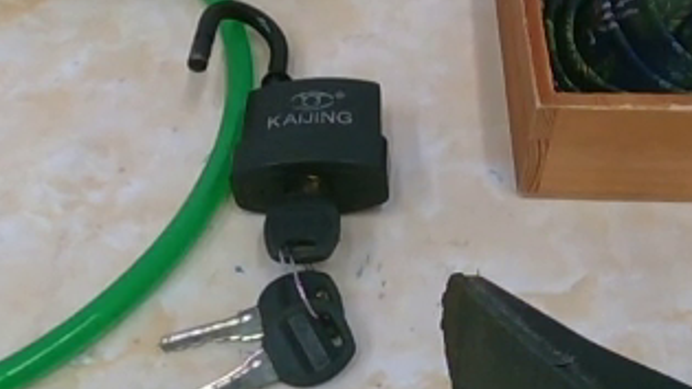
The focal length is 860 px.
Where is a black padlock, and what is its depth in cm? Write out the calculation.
Location: (313, 146)
Edge pixels: (238, 142), (380, 94)
Apparent span = sqrt((380 - 238)**2 + (142 - 94)**2) = 150 px
True span ~ 5.6 cm
Depth = focal length * true span / apparent span = 860 * 5.6 / 150 = 32.1 cm
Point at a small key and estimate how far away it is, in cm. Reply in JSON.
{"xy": [297, 326], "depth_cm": 28.0}
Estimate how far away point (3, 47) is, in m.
0.405
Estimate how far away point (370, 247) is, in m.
0.311
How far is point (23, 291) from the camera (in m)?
0.315
